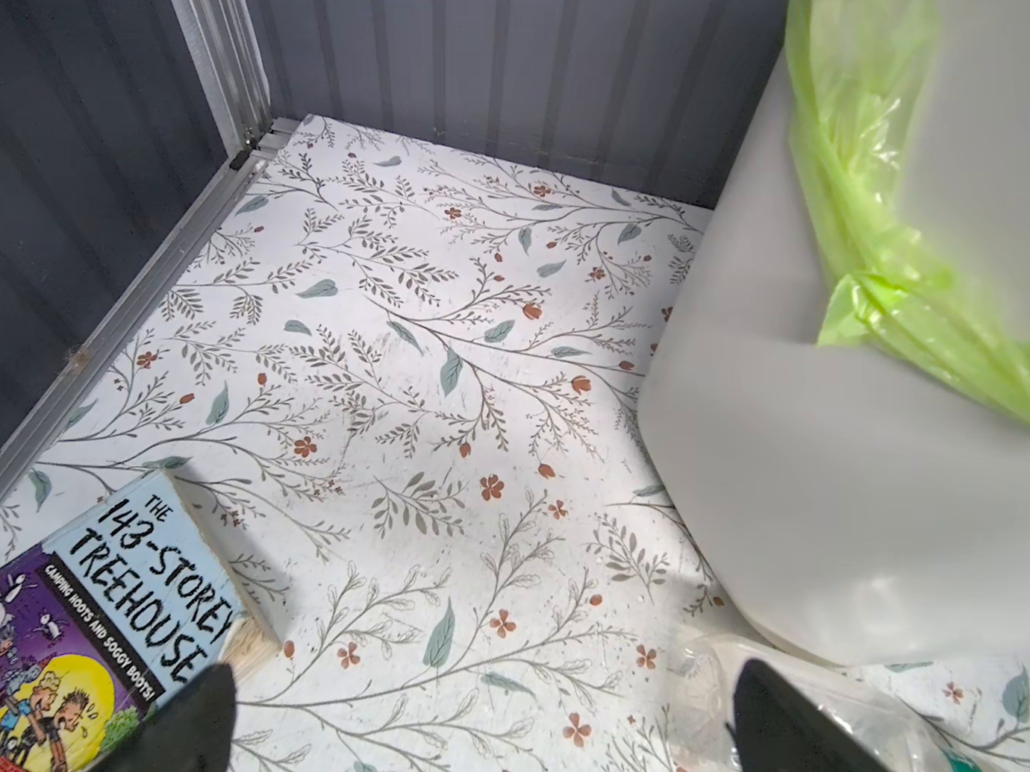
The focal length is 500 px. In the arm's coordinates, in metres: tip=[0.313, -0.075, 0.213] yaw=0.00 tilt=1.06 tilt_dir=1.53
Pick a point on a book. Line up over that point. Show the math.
Book: at (36, 638)
Where the gripper would land: (450, 741)
Error right in the image ~ -0.207 m
Error up in the image ~ 0.040 m
Image right, in the arm's axes = (cos(yaw), sin(yaw)) = (cos(0.00), sin(0.00)) = (1.000, 0.000)
Image up, in the arm's axes = (-sin(yaw), cos(yaw)) = (0.000, 1.000)
Move = error right * image right + error up * image up = -0.207 * (1.000, 0.000) + 0.040 * (0.000, 1.000) = (-0.207, 0.040) m
New position = tip + move = (0.313, -0.075) + (-0.207, 0.040) = (0.106, -0.035) m
Length of the move = sqrt((-0.207)**2 + 0.040**2) = 0.211 m
Lined up to begin with (within 0.02 m)? 0.211 >= 0.02, so no
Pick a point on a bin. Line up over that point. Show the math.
Bin: at (851, 500)
Where the gripper would land: (450, 741)
Error right in the image ~ 0.145 m
Error up in the image ~ 0.066 m
Image right, in the arm's axes = (cos(yaw), sin(yaw)) = (cos(0.00), sin(0.00)) = (1.000, 0.000)
Image up, in the arm's axes = (-sin(yaw), cos(yaw)) = (0.000, 1.000)
Move = error right * image right + error up * image up = 0.145 * (1.000, 0.000) + 0.066 * (0.000, 1.000) = (0.145, 0.066) m
New position = tip + move = (0.313, -0.075) + (0.145, 0.066) = (0.458, -0.009) m
Length of the move = sqrt(0.145**2 + 0.066**2) = 0.159 m
Lined up to begin with (within 0.02 m)? 0.159 >= 0.02, so no
